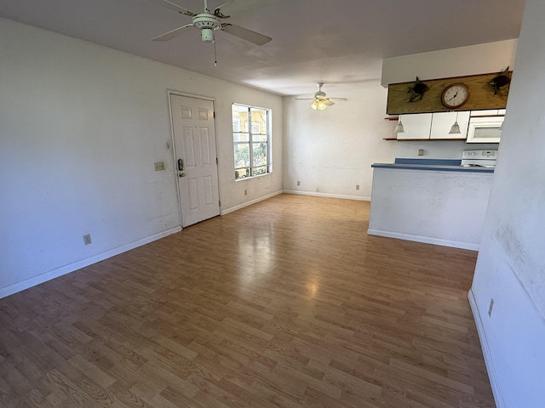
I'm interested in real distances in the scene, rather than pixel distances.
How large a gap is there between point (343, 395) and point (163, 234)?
330 cm

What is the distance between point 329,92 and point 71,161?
5159 mm

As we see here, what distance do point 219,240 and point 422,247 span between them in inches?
112

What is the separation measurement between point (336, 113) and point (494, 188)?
458 centimetres

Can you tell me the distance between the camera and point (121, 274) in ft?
9.48

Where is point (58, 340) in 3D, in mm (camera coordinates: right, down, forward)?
(-1603, 1023, 1938)

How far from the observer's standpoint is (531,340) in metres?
1.14

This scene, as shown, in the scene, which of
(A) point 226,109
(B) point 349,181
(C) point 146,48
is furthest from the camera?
(B) point 349,181

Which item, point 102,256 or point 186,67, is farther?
point 186,67

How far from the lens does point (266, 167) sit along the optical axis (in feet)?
21.7

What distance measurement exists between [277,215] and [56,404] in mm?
3973

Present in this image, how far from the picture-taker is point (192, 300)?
2.39m

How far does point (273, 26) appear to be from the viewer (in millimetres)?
2443

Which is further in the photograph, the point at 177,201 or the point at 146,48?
the point at 177,201

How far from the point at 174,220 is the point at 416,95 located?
3.98 metres

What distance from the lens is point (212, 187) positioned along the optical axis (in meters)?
4.82

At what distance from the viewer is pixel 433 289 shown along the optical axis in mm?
2547

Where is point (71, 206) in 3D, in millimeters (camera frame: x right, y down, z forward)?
(-2240, 33, 2879)

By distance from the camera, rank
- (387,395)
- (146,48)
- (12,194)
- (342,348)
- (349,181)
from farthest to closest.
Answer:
(349,181) → (146,48) → (12,194) → (342,348) → (387,395)

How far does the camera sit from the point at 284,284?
2.65 m

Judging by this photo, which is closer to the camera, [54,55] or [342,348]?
[342,348]

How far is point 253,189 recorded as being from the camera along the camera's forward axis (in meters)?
6.05

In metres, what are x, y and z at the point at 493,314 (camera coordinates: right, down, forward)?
(1.46, 0.73, 1.71)
